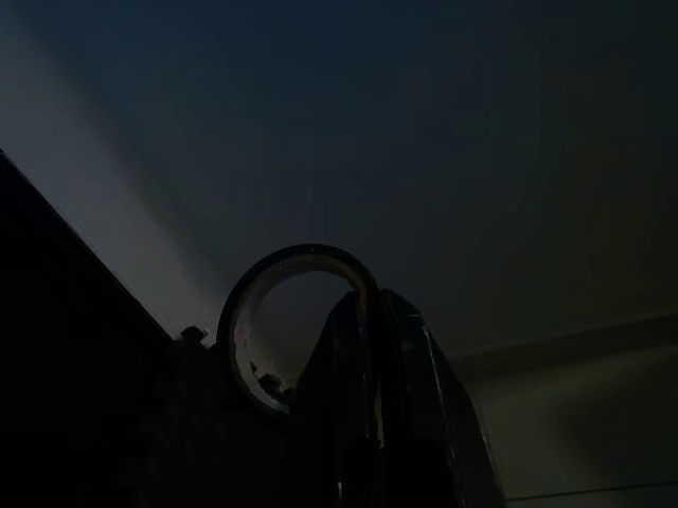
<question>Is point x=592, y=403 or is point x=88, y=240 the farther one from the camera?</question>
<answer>point x=592, y=403</answer>
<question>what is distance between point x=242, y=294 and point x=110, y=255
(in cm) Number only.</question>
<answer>55.0</answer>
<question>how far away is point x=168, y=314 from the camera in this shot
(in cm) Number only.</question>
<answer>66.0</answer>
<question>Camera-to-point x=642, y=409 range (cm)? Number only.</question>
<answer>79.6</answer>
